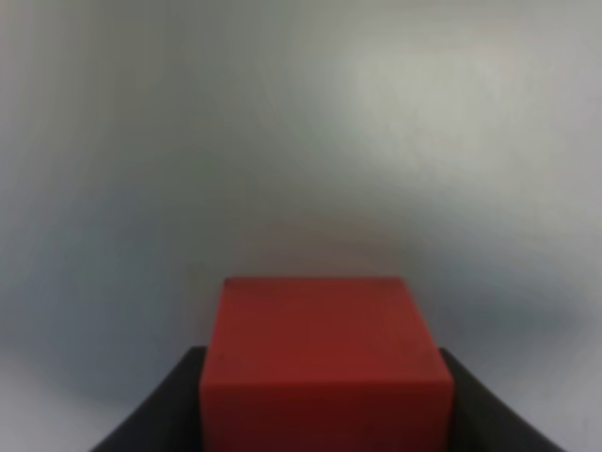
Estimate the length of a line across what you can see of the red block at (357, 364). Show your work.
Actual size ≈ 4.0 cm
Opposite edges: (205, 364), (444, 364)
Size in pixels = 444 − 205 = 239 px
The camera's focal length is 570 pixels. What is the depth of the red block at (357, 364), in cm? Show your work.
Distance = focal length × actual size / size in pixels = 570 × 4.0 / 239 = 9.5 cm
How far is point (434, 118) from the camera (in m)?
0.115
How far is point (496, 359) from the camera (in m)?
0.136
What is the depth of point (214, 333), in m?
0.103
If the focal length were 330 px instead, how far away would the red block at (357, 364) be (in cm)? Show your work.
Distance = focal length × actual size / size in pixels = 330 × 4.0 / 239 = 5.5 cm
